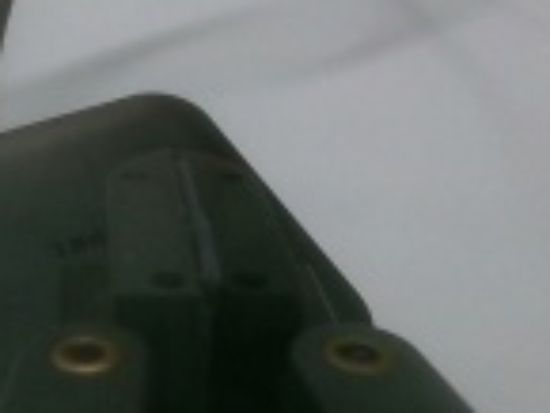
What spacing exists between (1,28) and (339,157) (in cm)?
9.5

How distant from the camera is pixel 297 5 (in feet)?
0.883

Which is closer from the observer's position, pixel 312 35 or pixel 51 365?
pixel 51 365

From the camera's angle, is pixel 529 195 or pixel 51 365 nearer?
pixel 51 365

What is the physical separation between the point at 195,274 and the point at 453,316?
5.08 inches

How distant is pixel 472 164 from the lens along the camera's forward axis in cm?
23.7

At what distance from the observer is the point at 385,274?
0.666 feet

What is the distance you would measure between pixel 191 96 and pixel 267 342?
6.13 inches

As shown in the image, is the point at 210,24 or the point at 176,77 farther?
the point at 210,24

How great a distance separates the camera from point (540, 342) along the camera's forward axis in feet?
0.660

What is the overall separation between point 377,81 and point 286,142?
0.139 feet

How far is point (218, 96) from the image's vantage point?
0.758ft

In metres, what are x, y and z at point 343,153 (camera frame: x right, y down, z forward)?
(0.017, -0.014, 0.228)

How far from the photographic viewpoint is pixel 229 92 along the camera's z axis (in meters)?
0.233

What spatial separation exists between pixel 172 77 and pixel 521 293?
0.104 meters

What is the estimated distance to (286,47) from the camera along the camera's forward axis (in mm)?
253

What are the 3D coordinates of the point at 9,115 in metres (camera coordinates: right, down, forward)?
(-0.069, -0.024, 0.206)

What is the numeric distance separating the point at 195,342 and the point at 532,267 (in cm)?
15.4

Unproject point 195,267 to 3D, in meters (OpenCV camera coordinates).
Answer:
(-0.008, 0.006, 0.083)

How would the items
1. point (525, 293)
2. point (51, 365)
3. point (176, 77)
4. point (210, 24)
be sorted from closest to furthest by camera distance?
point (51, 365), point (525, 293), point (176, 77), point (210, 24)

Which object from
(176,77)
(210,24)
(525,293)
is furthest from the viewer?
(210,24)

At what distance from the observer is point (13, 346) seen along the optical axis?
93mm

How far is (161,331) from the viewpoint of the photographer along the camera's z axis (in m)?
0.078
